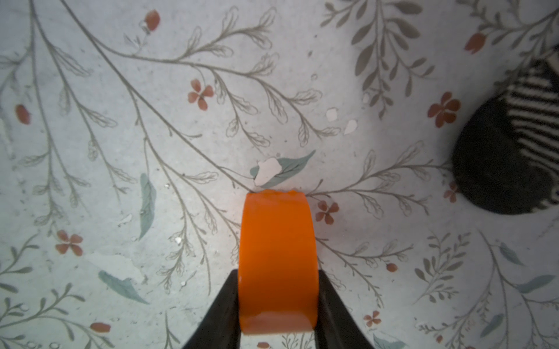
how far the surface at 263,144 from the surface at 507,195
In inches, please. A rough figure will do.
Around 6 in.
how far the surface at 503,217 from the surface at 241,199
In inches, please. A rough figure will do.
Around 6 in.
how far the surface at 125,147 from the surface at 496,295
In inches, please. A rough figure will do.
Around 10 in.
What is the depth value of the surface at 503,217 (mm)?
124 mm or so.
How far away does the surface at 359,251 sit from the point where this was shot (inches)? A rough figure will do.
The surface at 359,251 sits about 5 in away.
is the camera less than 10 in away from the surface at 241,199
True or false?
True.
